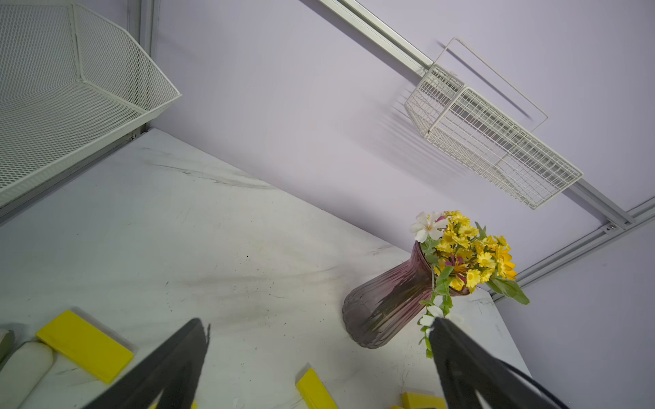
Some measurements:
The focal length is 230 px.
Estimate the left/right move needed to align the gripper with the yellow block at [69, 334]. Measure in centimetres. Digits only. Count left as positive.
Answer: 28.2
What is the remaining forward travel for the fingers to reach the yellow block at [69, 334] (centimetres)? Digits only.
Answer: 10.4
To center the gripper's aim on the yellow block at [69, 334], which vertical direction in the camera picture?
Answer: down
